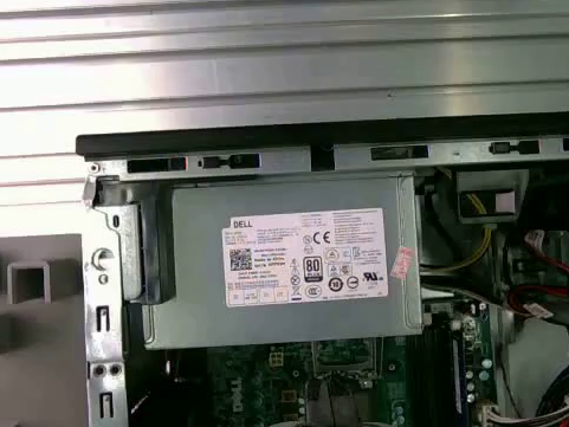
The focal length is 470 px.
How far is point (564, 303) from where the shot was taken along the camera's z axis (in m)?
0.287

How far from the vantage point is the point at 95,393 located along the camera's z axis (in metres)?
0.208

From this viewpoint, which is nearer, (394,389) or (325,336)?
(325,336)

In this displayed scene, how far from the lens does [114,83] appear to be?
39.0 centimetres

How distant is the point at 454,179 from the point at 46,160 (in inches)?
12.69

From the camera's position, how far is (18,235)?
1.254ft

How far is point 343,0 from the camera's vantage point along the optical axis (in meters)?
0.390

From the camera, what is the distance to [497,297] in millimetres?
363

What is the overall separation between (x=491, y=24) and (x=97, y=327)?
1.240 ft

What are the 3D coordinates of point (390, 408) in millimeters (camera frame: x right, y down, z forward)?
(83, 152, 358)

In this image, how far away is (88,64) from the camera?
0.391 meters

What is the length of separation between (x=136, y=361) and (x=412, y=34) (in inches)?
12.89

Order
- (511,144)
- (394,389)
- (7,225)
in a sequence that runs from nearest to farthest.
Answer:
(511,144) < (394,389) < (7,225)

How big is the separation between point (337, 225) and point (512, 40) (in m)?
0.279

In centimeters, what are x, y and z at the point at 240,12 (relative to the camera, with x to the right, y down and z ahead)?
(-3.6, -16.8, 39.1)

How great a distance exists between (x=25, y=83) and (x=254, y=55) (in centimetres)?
19.1

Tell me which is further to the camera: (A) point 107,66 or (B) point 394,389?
(A) point 107,66

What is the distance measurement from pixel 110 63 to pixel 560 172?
0.348 m

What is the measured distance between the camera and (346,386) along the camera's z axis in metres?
0.358

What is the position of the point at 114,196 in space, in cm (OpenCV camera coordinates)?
(-7.7, -0.8, 21.5)

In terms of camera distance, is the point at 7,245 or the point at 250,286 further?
the point at 7,245

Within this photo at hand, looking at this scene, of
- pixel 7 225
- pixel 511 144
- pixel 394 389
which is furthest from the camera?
pixel 7 225

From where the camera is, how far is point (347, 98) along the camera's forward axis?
38.7cm
